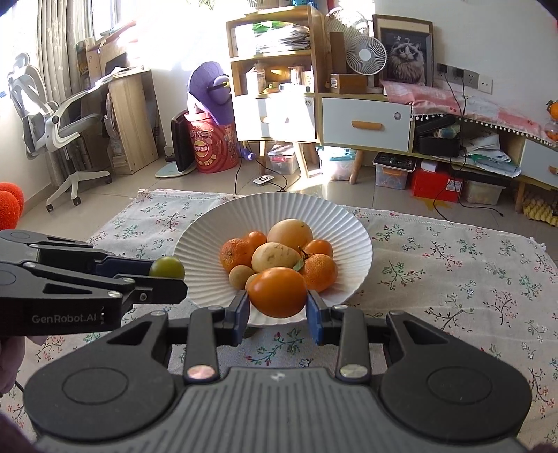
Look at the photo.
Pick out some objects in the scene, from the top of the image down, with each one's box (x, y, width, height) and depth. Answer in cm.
1. white electric fan: [325, 7, 45, 42], 85.9 cm
2. framed cat picture: [373, 15, 60, 71], 81.5 cm
3. white electric fan: [346, 35, 41, 41], 84.1 cm
4. purple hat: [188, 61, 46, 64], 107.6 cm
5. red bucket: [185, 112, 54, 61], 130.1 cm
6. clear plastic storage box: [267, 143, 32, 32], 120.1 cm
7. clear plastic storage box: [318, 146, 38, 35], 113.2 cm
8. clear plastic storage box: [375, 164, 34, 26], 106.5 cm
9. red box: [412, 168, 51, 34], 94.4 cm
10. clear plastic storage box: [463, 181, 41, 24], 90.0 cm
11. white fluted plate: [174, 192, 198, 134], 28.8 cm

